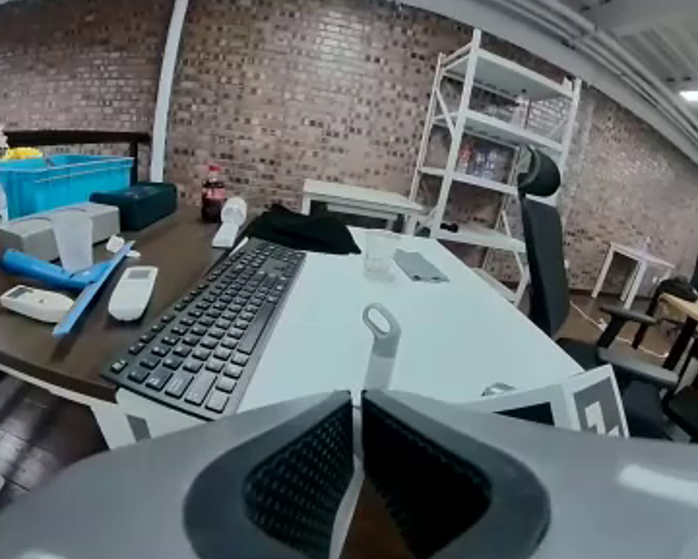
> Checking: how far is the spot at (369, 76) from the spot at (557, 375)? Give it in meters. Format: JSON
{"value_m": 2.41}
> Out of the spot at (222, 37) and the spot at (404, 427), which is closer in? Format: JSON
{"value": "spot at (404, 427)"}
> So how much further back is the spot at (369, 76) than the spot at (557, 375), then? Give it in meters. Format: JSON
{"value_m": 1.65}
